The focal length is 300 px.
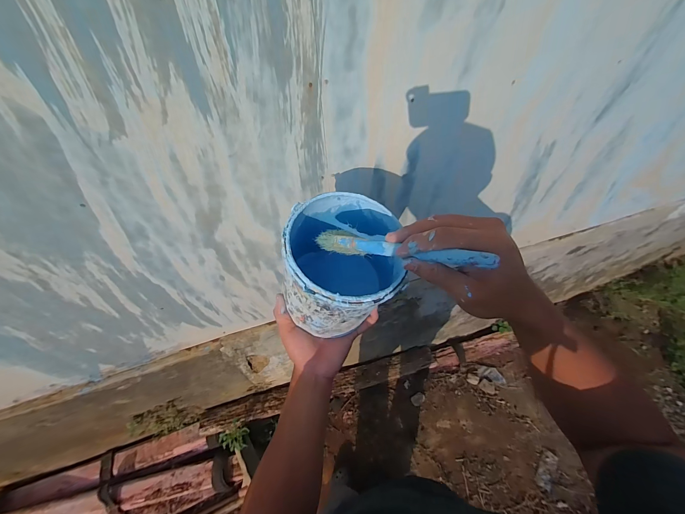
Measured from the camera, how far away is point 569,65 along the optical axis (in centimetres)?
52.3

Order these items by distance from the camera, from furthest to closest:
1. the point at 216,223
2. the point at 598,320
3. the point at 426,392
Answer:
the point at 598,320, the point at 426,392, the point at 216,223

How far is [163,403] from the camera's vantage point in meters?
1.069

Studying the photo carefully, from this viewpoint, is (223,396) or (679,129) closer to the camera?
(679,129)

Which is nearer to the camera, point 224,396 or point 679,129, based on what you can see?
point 679,129

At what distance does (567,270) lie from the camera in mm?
1321

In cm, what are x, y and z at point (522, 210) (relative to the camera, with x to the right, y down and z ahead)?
(51.6, -13.5, 85.1)

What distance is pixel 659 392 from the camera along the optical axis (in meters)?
1.430

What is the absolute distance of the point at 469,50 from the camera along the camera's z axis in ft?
1.488

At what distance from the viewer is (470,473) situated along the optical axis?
1263 millimetres

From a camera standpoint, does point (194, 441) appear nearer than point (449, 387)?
Yes

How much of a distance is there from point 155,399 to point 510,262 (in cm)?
121.4

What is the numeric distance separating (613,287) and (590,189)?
1.244 metres

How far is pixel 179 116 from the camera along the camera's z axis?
15.68 inches

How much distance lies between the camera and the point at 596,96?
598mm

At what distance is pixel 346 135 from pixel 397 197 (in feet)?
0.674

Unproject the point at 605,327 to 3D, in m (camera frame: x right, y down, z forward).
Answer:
(1.406, 0.379, 1.584)

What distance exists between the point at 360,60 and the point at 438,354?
143.5 centimetres

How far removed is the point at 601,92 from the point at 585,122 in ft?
0.206

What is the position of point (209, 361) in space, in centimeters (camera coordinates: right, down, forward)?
(-41.9, 32.8, 93.1)

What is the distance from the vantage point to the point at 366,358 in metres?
1.358

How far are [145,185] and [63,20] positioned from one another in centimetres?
20.3

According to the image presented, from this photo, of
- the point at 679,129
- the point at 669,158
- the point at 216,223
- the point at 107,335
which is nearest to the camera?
the point at 216,223
